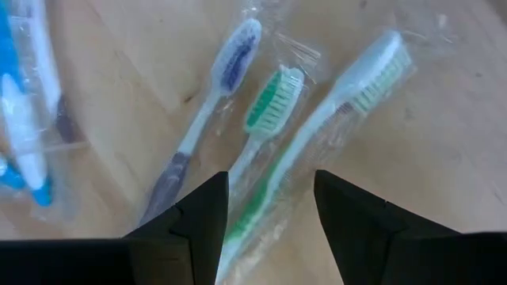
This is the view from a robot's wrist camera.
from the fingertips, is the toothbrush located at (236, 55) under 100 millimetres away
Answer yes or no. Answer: yes
